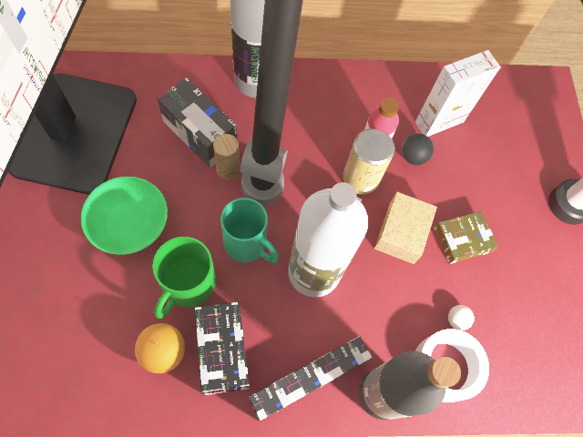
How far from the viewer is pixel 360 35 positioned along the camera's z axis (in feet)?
4.232

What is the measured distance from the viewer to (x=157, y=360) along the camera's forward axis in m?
0.787

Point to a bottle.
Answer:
[407, 385]

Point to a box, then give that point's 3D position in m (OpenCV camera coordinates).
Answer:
(456, 92), at (0.272, -0.207, 0.905)

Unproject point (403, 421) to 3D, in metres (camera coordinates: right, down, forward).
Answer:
(0.170, 0.310, 0.838)

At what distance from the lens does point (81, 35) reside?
1278 millimetres

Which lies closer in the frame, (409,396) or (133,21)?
(409,396)

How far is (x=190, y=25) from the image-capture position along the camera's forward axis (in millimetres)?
1253

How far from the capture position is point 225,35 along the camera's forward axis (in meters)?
1.283

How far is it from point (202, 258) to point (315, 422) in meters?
0.310

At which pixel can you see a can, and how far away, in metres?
(368,160), 0.865 metres

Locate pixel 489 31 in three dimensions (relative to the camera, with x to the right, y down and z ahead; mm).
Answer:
(463, -437, 1285)

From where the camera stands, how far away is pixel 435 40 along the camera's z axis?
1.312 meters

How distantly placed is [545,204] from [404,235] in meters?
0.294

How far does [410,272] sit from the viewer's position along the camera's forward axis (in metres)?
0.928

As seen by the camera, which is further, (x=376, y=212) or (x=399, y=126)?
(x=399, y=126)

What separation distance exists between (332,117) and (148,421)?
0.608 meters

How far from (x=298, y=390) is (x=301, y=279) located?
161mm

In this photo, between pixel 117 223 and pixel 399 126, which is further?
pixel 399 126

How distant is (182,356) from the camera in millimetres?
819
